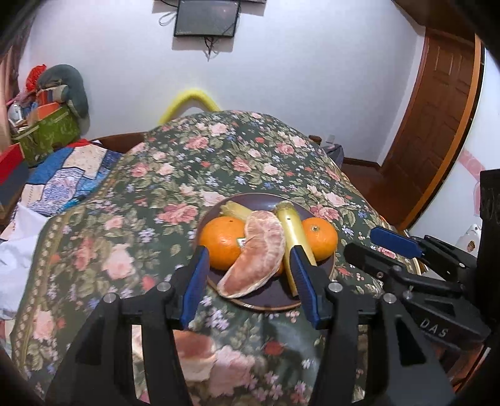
1. The floral cloth at (122, 241) would end up on which side, left or right, if the picture were turned through 360°?
1. left
2. right
1.
2. If the floral cloth at (122, 241) gets towed away from the middle of the image, which side goes last, right or left?
1. left
2. right
2.
